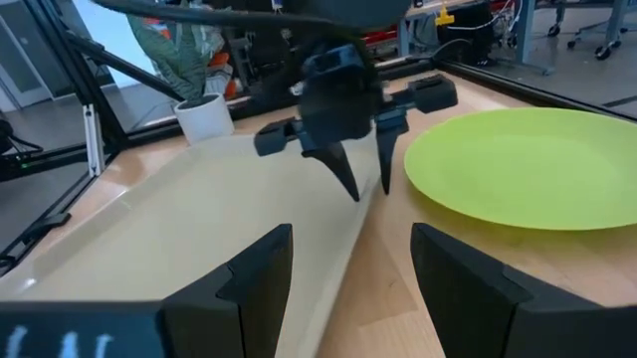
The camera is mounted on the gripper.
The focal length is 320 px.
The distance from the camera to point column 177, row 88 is 23.0 in.
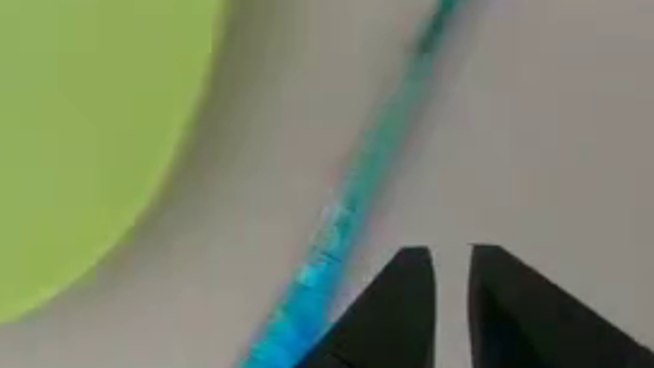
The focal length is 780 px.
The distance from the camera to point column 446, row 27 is 6.2 in.
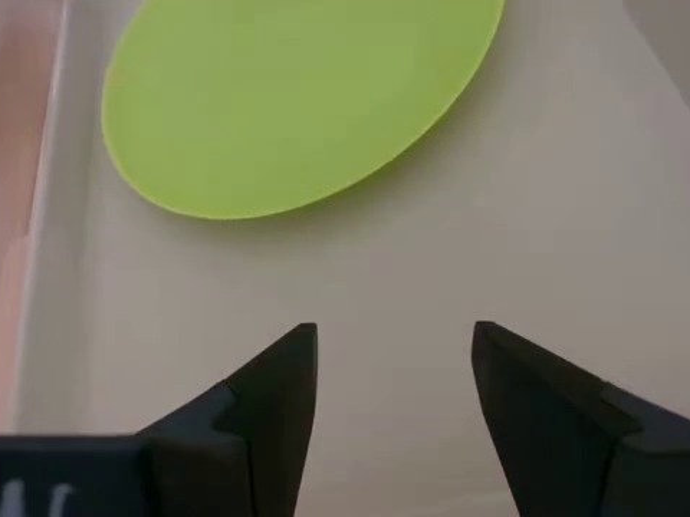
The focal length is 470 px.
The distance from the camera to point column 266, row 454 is 2.6 in.
